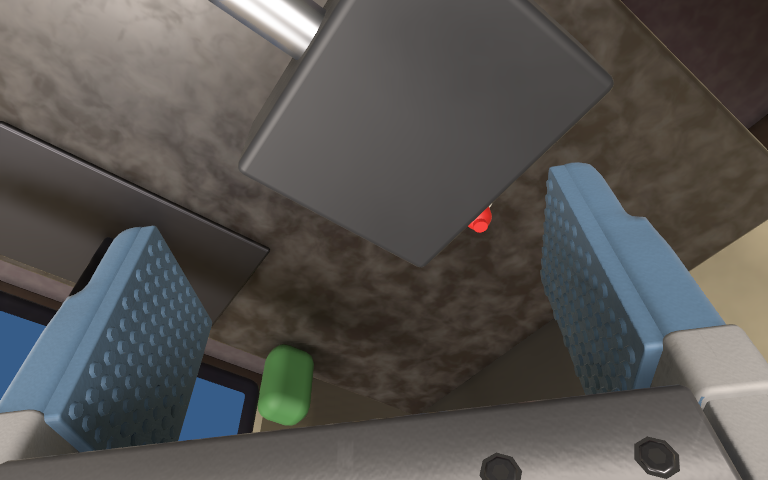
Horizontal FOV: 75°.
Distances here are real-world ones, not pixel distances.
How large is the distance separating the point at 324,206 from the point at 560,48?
0.432 ft

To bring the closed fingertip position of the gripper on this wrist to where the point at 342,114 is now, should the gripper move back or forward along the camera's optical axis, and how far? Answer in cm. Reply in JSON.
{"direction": "forward", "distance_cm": 9.4}

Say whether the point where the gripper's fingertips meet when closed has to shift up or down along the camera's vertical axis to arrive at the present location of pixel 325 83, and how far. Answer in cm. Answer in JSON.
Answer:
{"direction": "up", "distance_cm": 7.1}

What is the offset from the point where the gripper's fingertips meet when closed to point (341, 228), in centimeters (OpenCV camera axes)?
(-6.9, -2.4, 74.6)

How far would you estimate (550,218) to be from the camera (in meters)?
0.117

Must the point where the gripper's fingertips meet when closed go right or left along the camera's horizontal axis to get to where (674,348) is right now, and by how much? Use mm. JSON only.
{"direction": "right", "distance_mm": 49}

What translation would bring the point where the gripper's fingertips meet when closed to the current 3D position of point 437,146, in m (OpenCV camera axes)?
(0.032, -0.048, 0.106)

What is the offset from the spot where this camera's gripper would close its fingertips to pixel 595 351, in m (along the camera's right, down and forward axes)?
(0.048, 0.019, -0.032)

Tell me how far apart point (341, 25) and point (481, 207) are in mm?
115

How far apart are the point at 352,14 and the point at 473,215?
0.118m

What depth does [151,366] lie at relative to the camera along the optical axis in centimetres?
11.2

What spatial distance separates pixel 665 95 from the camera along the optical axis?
2.404ft

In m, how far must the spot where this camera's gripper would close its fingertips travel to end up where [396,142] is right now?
0.115

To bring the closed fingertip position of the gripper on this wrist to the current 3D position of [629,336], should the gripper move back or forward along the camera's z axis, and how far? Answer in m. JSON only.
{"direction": "back", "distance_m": 0.050}

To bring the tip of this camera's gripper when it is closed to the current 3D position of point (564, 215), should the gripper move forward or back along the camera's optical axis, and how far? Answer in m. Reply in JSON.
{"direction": "back", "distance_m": 0.023}

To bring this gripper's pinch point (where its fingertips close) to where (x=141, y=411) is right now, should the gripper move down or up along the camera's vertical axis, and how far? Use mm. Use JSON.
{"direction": "down", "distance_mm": 33}

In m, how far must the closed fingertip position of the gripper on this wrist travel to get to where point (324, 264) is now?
0.809

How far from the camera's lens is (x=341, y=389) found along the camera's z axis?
1694mm

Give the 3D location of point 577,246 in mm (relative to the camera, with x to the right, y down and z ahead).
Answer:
(39, 1, 101)

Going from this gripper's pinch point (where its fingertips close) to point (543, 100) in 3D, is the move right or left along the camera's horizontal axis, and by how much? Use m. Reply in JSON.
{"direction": "right", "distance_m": 0.078}
